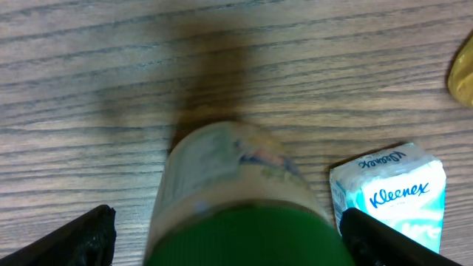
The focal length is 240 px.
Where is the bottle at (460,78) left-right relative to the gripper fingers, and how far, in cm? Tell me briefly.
The side-to-side move that centers the gripper on the bottle at (460,78) is 11.6cm right.
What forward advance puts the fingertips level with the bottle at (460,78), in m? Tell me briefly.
Along the gripper's pointing direction, the bottle at (460,78) lies ahead of the fingertips by 0.051m.
